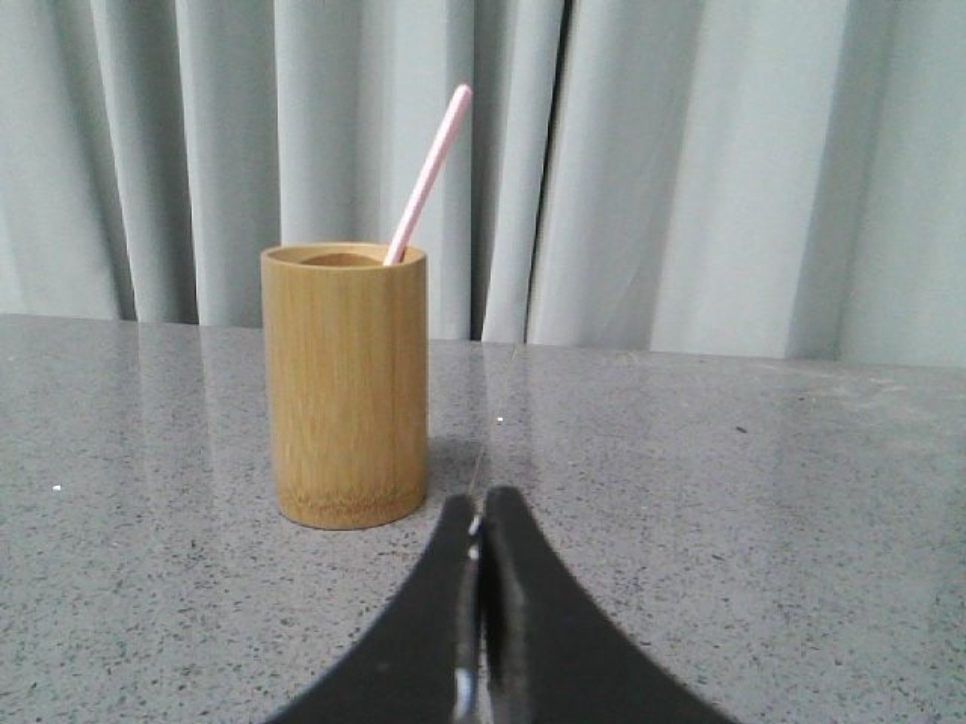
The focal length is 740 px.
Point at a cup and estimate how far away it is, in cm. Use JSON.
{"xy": [343, 315], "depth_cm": 32.5}
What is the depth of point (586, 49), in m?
0.63
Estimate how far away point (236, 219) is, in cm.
72.9
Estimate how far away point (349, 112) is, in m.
0.69
